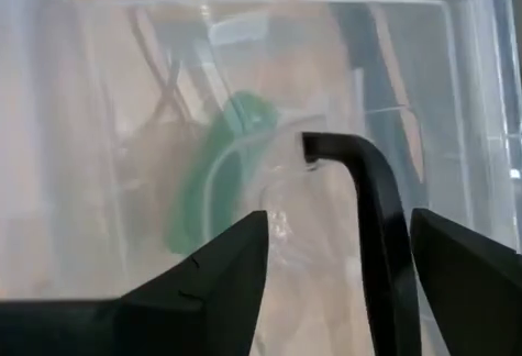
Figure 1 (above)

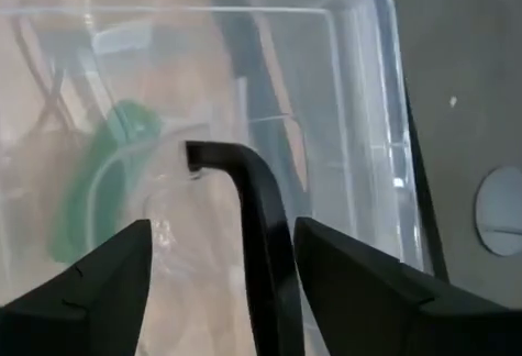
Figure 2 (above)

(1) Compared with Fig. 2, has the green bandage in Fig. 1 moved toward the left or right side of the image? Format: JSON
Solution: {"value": "right"}
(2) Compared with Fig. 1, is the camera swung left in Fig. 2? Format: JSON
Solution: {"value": "no"}
